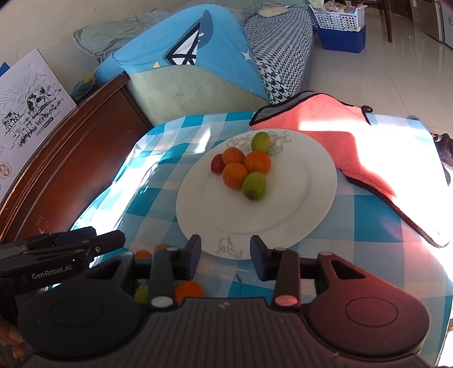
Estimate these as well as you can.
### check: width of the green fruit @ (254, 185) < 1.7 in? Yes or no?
Yes.

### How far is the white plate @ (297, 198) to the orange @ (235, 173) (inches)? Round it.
3

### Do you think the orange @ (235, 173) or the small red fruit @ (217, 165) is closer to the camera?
orange

